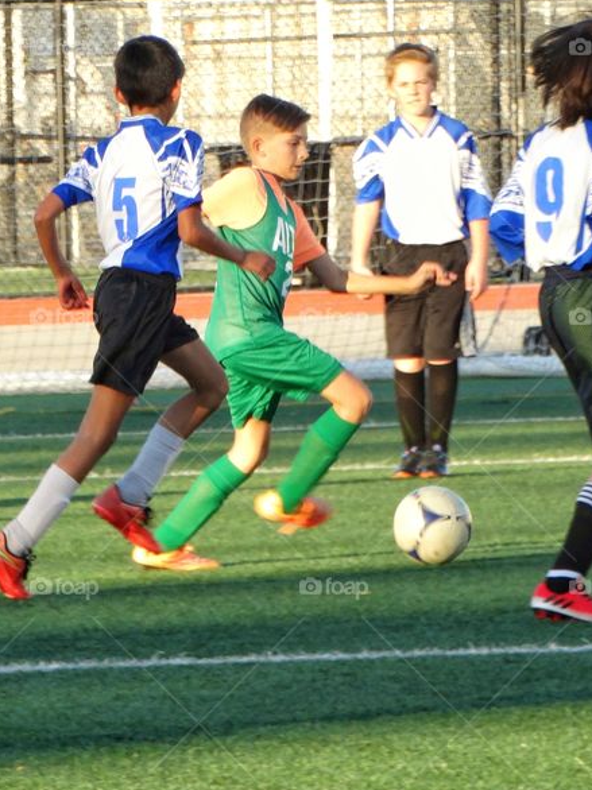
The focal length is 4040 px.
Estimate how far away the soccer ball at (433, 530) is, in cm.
1363.3
